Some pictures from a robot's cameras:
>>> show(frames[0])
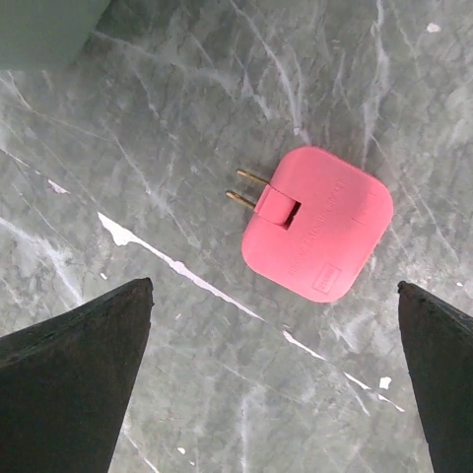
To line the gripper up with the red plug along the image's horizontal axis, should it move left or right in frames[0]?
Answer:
right
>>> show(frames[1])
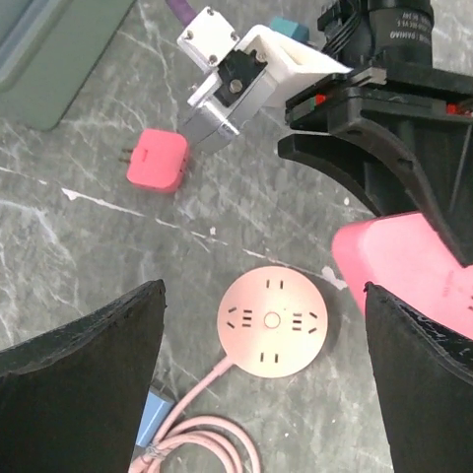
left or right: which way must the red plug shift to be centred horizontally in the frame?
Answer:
right
